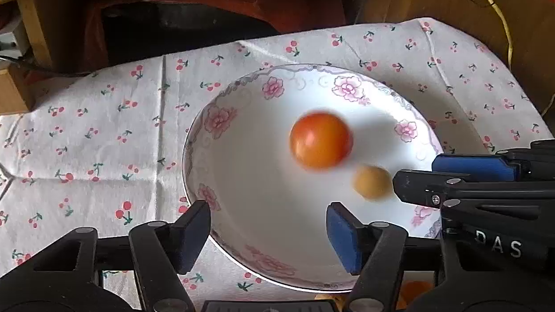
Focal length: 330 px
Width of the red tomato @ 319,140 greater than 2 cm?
yep
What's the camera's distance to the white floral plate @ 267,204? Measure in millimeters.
220
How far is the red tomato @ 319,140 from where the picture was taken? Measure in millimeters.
220
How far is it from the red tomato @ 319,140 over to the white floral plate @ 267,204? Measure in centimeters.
5.5
